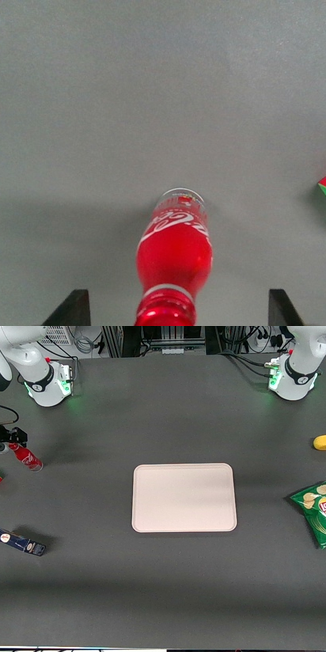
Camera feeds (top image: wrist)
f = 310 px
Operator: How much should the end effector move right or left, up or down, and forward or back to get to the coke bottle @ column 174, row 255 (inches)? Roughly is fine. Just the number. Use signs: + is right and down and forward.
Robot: (+0, +0, +1)
